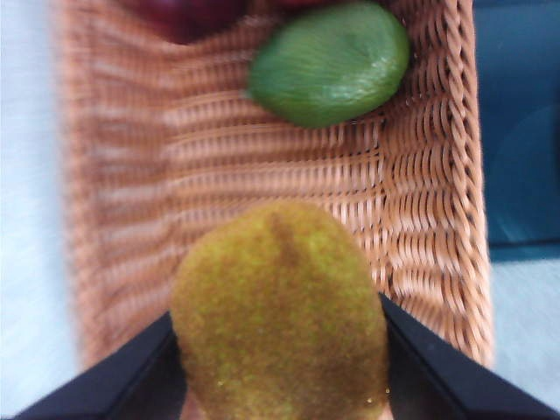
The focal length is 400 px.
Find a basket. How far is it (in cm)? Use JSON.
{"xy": [170, 153], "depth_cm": 24.7}
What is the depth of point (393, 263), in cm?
23.3
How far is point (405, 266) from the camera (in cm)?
22.2
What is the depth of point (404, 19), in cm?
21.1
